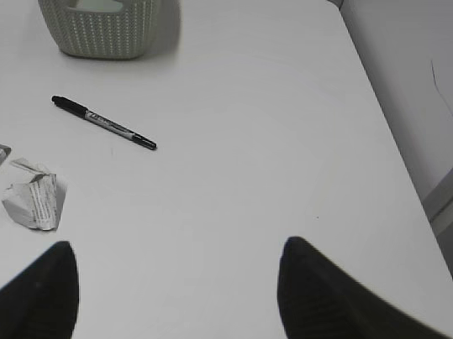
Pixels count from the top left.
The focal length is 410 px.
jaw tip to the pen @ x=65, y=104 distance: 15.6 inches
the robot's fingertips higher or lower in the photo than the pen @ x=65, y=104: lower
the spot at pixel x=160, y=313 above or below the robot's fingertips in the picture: below
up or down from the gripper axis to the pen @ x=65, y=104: down
